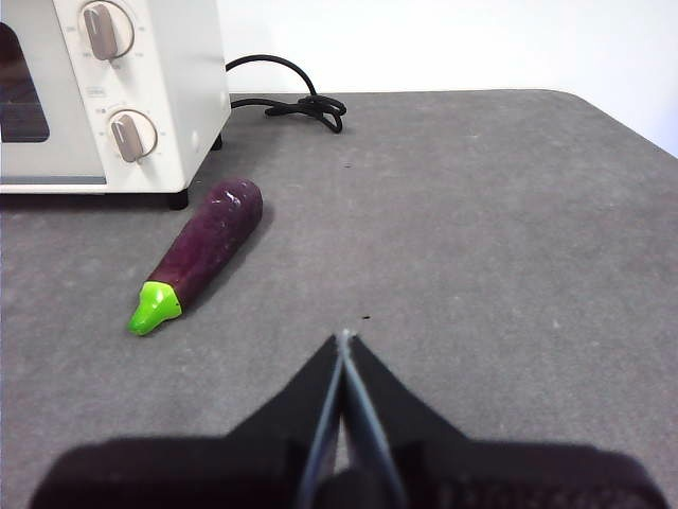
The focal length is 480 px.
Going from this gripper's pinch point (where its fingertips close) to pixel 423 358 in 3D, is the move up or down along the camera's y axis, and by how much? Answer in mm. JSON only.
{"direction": "down", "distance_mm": 38}

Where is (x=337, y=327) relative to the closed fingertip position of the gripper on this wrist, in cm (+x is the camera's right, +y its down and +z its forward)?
(-0.6, 2.2, 17.5)

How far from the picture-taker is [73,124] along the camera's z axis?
1.211ft

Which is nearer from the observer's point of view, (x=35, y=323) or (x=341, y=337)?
(x=341, y=337)

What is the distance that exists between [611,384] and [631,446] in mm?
41

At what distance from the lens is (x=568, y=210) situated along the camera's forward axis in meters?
0.442

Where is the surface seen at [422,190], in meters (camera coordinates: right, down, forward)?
(0.074, -0.062, 0.474)

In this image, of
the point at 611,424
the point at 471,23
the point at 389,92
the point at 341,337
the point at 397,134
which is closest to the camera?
the point at 341,337

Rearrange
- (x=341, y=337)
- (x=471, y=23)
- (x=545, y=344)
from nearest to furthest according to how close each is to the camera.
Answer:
(x=341, y=337) → (x=545, y=344) → (x=471, y=23)

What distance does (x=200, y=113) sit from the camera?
441 millimetres

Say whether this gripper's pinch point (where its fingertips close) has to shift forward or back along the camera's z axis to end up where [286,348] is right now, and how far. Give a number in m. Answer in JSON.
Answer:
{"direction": "forward", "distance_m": 0.159}

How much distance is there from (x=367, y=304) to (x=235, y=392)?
107 mm

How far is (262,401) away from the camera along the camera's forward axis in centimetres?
26.1

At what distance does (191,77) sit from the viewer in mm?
417

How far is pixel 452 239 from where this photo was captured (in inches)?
15.75

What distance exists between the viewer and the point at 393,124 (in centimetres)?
63.3

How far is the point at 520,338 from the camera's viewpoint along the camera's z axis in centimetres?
30.3

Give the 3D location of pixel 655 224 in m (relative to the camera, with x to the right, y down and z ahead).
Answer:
(0.270, -0.025, 0.422)

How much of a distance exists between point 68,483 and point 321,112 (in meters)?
0.600

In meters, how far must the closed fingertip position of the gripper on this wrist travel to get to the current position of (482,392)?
0.162

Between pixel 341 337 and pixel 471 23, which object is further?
pixel 471 23

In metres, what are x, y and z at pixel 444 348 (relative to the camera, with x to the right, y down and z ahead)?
(0.060, 0.059, 0.295)

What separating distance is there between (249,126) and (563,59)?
487mm

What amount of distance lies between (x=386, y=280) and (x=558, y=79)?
57.7cm

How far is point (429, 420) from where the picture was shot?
0.279 feet

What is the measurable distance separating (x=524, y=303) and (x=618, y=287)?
2.94 inches

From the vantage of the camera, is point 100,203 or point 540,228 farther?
point 100,203
